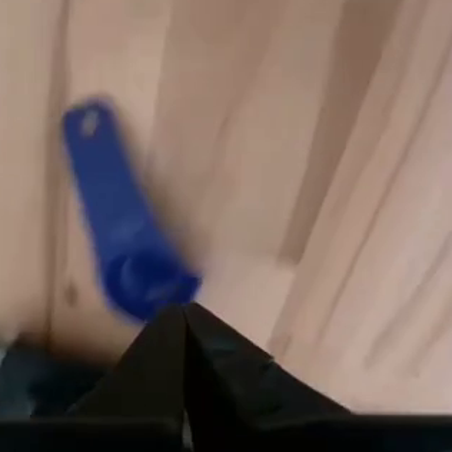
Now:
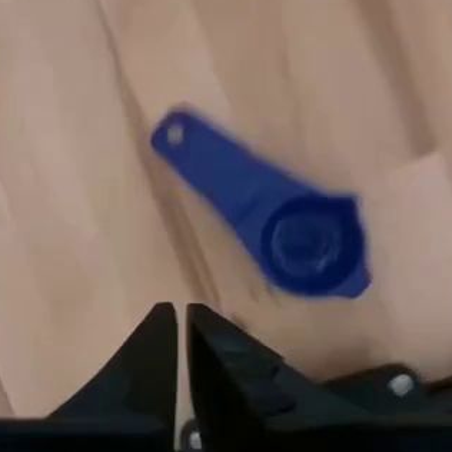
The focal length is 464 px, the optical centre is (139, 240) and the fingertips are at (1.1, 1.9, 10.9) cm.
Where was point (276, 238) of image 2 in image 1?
[123, 268]
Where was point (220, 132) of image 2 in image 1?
[127, 152]
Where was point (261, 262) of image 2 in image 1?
[103, 273]
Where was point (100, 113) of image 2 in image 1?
[25, 58]
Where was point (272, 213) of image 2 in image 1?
[128, 252]
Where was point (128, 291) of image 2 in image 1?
out of view
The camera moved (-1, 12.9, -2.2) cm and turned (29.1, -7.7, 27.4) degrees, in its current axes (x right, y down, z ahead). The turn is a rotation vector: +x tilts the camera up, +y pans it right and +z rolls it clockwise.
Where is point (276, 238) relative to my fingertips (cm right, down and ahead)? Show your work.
Same point in image 1: (123, 268)
Lens distortion: small
With the camera's turn undone = (123, 268) rotated by (-29.1, 7.7, -27.4) degrees = (269, 516)
Shift in y = 516 - 238 = 278 px
Pixels from centre = 516 - 240 = 276 px
Depth = (focal length * move down - pixels from centre * move ahead) / shift = (464 * 12.9 - 276 * (-2.2)) / 278 = (5985.6 - (-607.2)) / 278 = 6592.8 / 278 = 23.7 cm
Right of the camera = (x - centre x) * depth / focal length = (276 - 139) * 23.7 / 464 = 7.0 cm
Down from the camera = (y - centre y) * depth / focal length = (238 - 240) * 23.7 / 464 = -0.1 cm
Offset = (right, down, depth) - fingertips = (7.0, -0.1, 23.7) - (1.1, 1.9, 10.9) = (5.9, -2.0, 12.8) cm
Is that point where the fingertips would close? no
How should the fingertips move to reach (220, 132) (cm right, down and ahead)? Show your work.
Same point in image 1: (127, 152)
Lens distortion: small
With the camera's turn undone = (127, 152) rotated by (-29.1, 7.7, -27.4) degrees = (206, 386)
Shift in y = 386 - 132 = 254 px
Pixels from centre = 386 - 240 = 146 px
Depth = (focal length * move down - pixels from centre * move ahead) / shift = (464 * 12.9 - 146 * (-2.2)) / 254 = (5985.6 - (-321.2)) / 254 = 6306.8 / 254 = 24.8 cm
Right of the camera = (x - centre x) * depth / focal length = (220 - 139) * 24.8 / 464 = 4.3 cm
Down from the camera = (y - centre y) * depth / focal length = (132 - 240) * 24.8 / 464 = -5.8 cm
Offset = (right, down, depth) - fingertips = (4.3, -5.8, 24.8) - (1.1, 1.9, 10.9) = (3.2, -7.7, 13.9) cm
Is that point where the fingertips would close? no
